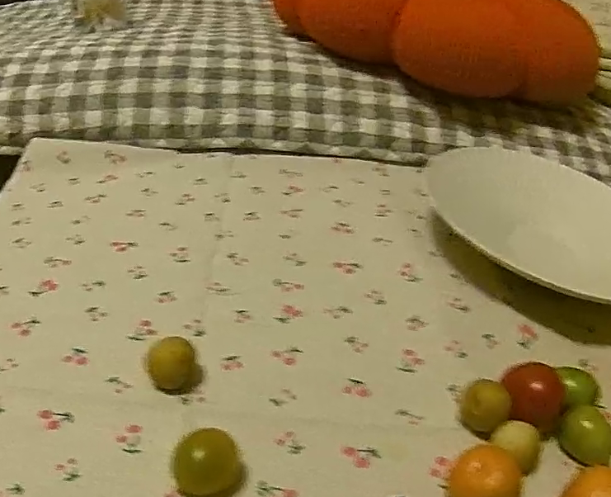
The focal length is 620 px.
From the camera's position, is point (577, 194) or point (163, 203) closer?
point (163, 203)

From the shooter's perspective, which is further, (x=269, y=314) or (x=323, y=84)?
(x=323, y=84)

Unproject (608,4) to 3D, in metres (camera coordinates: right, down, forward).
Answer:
(0.465, -0.375, 0.789)

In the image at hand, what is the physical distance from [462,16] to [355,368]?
36.9cm

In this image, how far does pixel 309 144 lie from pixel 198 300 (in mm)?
224

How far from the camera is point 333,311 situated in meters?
0.38

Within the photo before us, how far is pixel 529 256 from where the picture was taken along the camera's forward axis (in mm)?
453

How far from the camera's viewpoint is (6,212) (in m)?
0.44

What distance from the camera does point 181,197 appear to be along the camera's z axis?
47.5 centimetres

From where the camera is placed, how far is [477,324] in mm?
374

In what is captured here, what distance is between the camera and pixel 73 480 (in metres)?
0.25

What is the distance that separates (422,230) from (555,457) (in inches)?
8.38

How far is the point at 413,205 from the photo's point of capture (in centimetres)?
49.6

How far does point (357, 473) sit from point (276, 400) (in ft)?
0.19

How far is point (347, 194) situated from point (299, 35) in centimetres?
28.2

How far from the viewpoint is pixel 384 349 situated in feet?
1.15

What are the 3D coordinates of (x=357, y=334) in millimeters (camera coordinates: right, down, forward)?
(31, 50, 359)

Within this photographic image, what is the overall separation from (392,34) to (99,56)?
0.921 ft

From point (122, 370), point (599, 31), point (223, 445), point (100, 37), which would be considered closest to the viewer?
point (223, 445)

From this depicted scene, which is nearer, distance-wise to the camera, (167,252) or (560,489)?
(560,489)

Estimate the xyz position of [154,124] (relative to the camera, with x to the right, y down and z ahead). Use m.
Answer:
(-0.130, -0.113, 0.530)

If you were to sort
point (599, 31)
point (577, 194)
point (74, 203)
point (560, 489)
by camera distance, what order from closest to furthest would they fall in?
point (560, 489) < point (74, 203) < point (577, 194) < point (599, 31)

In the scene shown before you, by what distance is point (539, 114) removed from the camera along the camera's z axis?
1.982 ft
